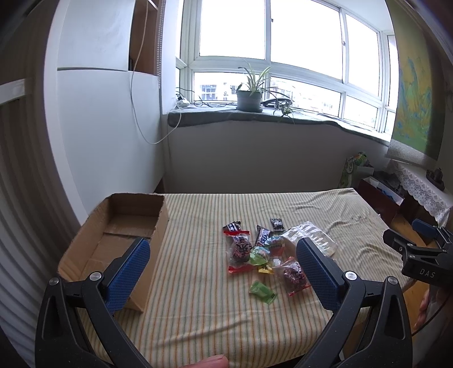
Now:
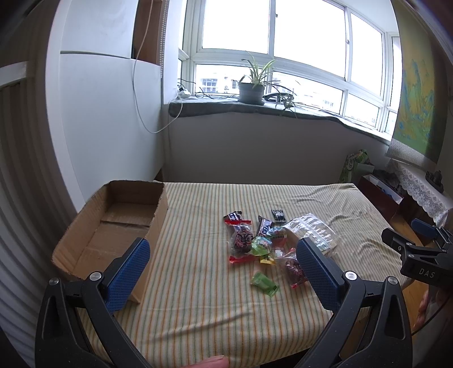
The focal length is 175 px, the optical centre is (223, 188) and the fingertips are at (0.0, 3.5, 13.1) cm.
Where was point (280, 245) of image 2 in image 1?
[278, 254]
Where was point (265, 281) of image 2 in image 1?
[264, 289]
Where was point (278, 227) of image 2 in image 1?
[276, 236]
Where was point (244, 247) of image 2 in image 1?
[242, 257]
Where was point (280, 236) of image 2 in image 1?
[278, 245]
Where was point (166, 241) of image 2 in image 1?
[167, 253]
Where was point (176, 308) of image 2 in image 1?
[177, 316]
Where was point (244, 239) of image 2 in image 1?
[242, 250]
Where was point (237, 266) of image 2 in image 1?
[236, 275]
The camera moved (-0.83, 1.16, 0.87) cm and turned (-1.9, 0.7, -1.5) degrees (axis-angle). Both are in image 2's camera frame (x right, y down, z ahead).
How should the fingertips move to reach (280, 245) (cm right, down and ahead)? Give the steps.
Match in image 1: (278, 254)
Lens distortion: small
Corrected for the turn = (278, 254) rotated by (1.9, -0.7, 1.5) degrees = (273, 249)
Shift in x = 273 - 280 = -7 px, too small to triangulate
Depth by eye: about 30.7 cm
Right of the camera: about 10.8 cm
Down from the camera: about 10.8 cm
Offset = (right, down, depth) - fingertips = (10.8, 10.8, 30.7) - (0.0, 3.5, 13.1) = (10.8, 7.3, 17.6) cm
Between the fingers? no
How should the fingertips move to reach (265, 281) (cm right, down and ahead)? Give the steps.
Match in image 1: (264, 289)
Lens distortion: too large to triangulate
Depth by eye: about 24.4 cm
Right of the camera: about 6.8 cm
Down from the camera: about 14.7 cm
Offset = (right, down, depth) - fingertips = (6.8, 14.7, 24.4) - (0.0, 3.5, 13.1) = (6.8, 11.2, 11.3) cm
Between the fingers? no
